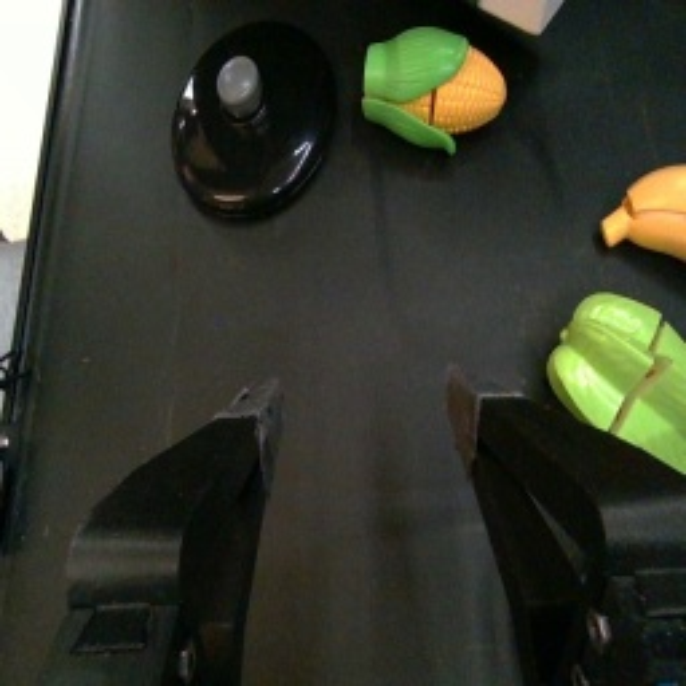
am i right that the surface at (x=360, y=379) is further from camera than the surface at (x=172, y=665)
Yes

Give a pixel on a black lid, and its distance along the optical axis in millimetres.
(x=255, y=121), 262 mm

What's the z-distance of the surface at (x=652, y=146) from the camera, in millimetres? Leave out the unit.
238

